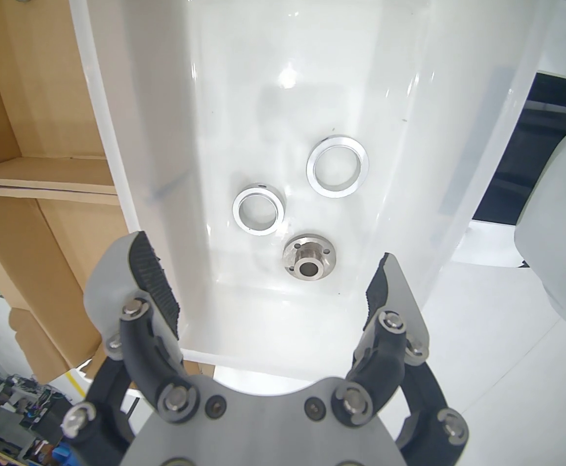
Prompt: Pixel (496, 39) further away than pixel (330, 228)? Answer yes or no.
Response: no

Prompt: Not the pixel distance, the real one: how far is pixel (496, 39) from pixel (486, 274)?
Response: ~1.286 metres

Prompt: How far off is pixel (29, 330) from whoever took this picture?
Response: ~0.383 metres

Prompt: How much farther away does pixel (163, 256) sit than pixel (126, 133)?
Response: ~0.049 metres

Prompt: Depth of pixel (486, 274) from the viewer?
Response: ~1.059 metres

